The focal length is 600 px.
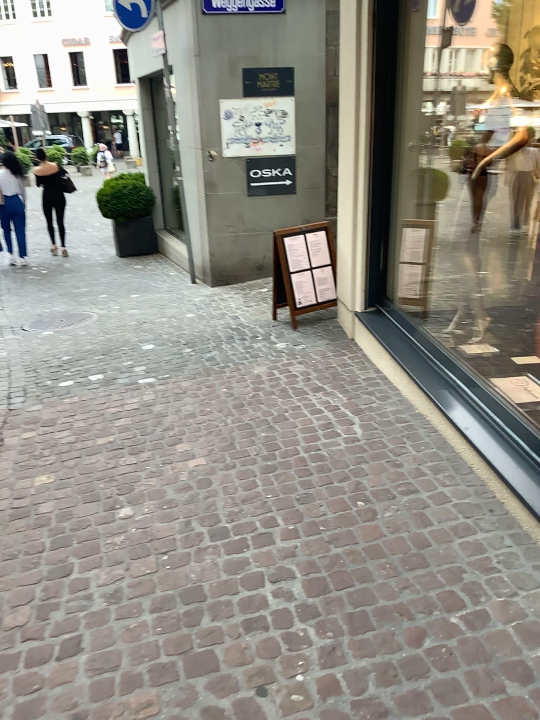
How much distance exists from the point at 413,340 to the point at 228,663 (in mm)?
2472

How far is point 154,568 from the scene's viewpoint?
2342 mm

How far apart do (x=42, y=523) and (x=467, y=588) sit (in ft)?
6.03

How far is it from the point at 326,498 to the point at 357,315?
7.32 ft

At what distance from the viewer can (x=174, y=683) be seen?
5.99 feet

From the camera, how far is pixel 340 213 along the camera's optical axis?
4.61 m

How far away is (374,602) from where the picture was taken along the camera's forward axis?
207 centimetres

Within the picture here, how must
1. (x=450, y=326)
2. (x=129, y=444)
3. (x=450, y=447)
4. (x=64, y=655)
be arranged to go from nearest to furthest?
(x=64, y=655) → (x=450, y=447) → (x=129, y=444) → (x=450, y=326)

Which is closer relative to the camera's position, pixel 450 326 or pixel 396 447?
pixel 396 447

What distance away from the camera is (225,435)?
3420 mm

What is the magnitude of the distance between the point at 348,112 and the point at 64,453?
117 inches

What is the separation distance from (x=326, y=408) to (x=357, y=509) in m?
1.09

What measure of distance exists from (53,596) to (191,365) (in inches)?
99.2

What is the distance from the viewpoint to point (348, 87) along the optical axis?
416cm

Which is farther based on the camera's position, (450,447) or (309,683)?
(450,447)

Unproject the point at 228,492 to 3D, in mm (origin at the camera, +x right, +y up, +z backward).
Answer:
(-195, -665, -2838)

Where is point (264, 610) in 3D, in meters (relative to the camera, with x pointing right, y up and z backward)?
(-0.02, -0.90, -2.09)

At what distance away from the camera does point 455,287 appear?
4.48m

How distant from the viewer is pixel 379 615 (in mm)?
2010

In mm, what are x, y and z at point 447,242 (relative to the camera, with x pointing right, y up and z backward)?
(1309, 809, -4387)

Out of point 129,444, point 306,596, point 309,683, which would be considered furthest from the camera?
point 129,444

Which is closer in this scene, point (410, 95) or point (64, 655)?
point (64, 655)

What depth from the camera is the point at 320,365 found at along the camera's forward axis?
438 cm
